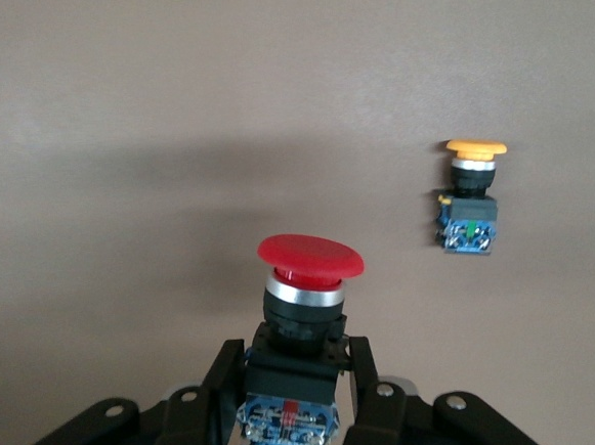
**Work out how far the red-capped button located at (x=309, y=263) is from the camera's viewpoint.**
0.137 metres

